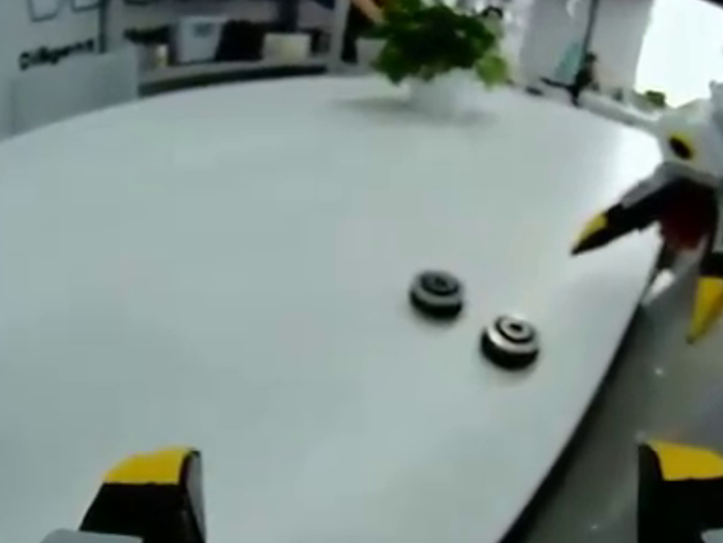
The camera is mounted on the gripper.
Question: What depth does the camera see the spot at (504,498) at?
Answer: 18.1 cm

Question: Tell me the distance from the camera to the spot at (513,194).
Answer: 52.3 cm

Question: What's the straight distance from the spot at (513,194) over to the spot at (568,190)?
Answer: 12.8 cm

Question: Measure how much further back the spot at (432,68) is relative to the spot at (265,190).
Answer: 33.8 cm

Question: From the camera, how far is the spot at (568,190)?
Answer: 57.0 cm

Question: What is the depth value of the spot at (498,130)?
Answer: 85.3 cm

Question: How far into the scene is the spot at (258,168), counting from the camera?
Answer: 52.4 cm

